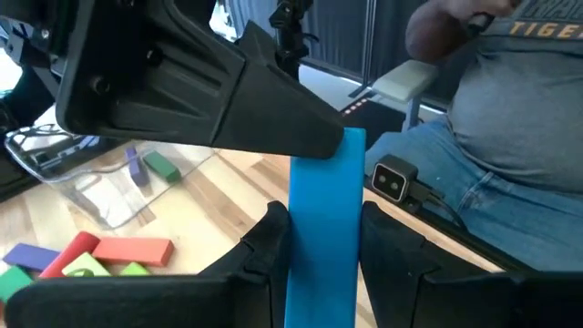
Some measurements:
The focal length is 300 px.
In which direction, rightward or leftward from the camera, would a sideways sweep of the blue block at (326,181) bring it into contact with the red block at (118,251)? Answer: Leftward
Splitting the image down the middle, would the right piece hold more or less of the red block at (118,251) than the left piece? Answer: Less
If a function returns true when its first argument is nearer the camera, does `check(the blue block at (326,181), the red block at (118,251))` return true? Answer: Yes
Cropping in from just one edge, from which edge, top or bottom, would the blue block at (326,181) survive longer than the red block at (118,251)? Answer: Bottom
